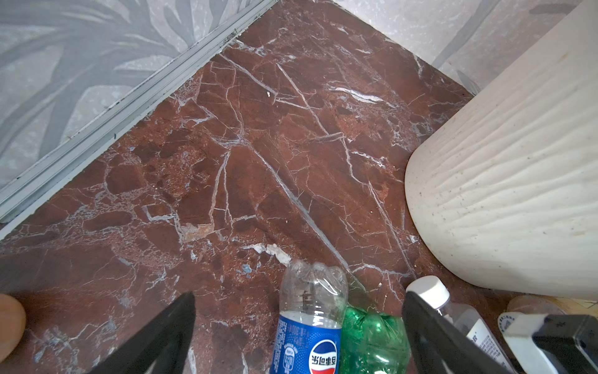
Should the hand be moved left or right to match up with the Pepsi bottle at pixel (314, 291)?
Going by the photo, right.
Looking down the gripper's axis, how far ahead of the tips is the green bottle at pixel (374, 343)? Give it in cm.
Around 4.2 cm to go.
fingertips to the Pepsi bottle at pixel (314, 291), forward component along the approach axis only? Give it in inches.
Roughly 2.3 in.
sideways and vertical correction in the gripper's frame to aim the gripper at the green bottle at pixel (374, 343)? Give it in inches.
You'd move 2.6 in to the right and 4.1 in down.
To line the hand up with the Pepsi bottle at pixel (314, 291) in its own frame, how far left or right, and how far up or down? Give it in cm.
The sideways and vertical offset from the gripper's axis to the Pepsi bottle at pixel (314, 291) is 1.5 cm to the right and 6.6 cm down.
